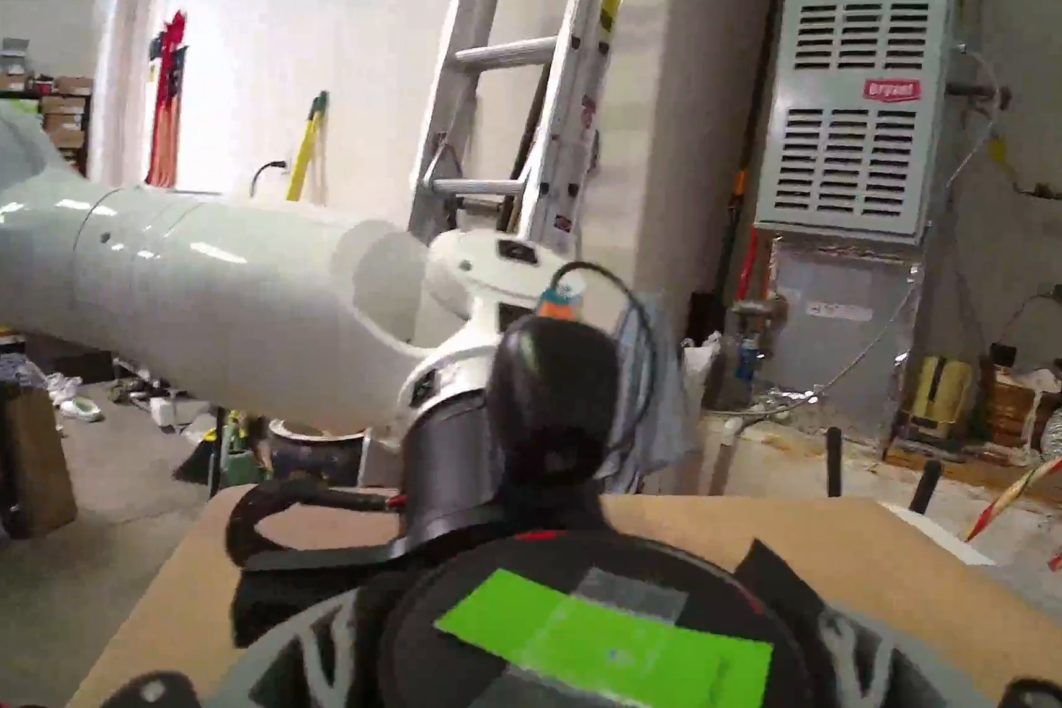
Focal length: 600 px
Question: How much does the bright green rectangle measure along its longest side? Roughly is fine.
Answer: 5 centimeters.

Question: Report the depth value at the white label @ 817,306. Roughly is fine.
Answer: 146 centimeters.

